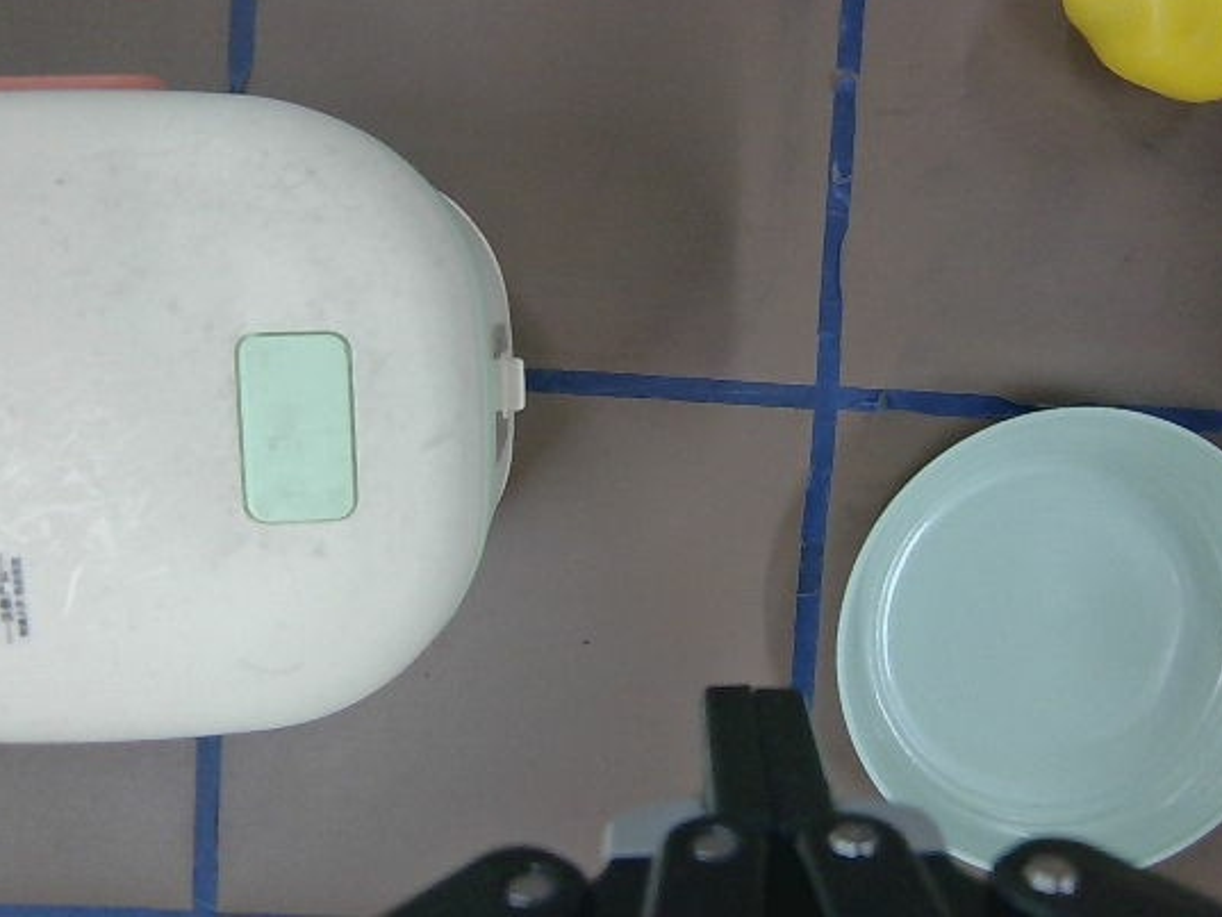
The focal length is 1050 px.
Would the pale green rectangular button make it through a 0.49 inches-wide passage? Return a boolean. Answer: False
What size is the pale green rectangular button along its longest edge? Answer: 1.7 inches
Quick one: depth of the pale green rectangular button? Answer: 9.7 inches
